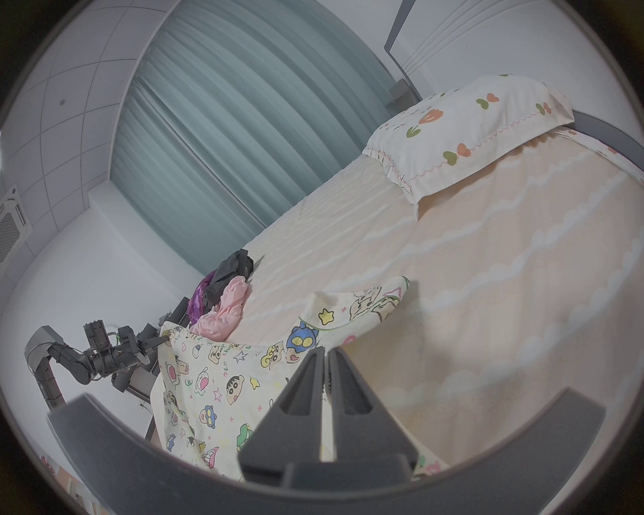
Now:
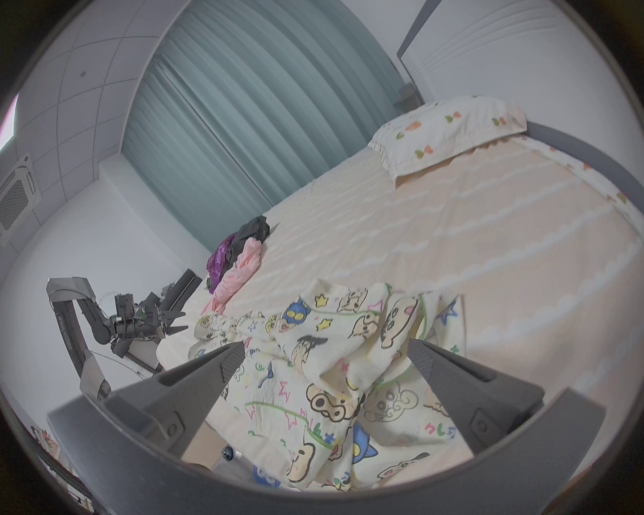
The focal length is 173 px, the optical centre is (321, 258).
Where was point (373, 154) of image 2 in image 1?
[370, 162]
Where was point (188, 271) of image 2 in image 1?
[185, 299]
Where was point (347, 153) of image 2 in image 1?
[341, 165]
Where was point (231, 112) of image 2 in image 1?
[214, 131]
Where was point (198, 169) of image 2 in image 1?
[186, 193]
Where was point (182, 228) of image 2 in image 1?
[176, 255]
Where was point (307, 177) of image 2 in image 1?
[299, 195]
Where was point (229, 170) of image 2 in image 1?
[216, 193]
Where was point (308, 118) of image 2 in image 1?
[294, 131]
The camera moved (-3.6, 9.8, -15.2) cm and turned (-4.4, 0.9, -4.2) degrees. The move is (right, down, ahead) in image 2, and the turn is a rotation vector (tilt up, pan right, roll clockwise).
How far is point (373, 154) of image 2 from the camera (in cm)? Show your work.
Match in image 1: (370, 162)
Lens distortion: too large to triangulate
Estimated depth ≈ 76.6 cm
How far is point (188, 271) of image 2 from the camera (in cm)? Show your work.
Match in image 1: (185, 299)
Lens distortion: too large to triangulate
Estimated depth ≈ 227.8 cm
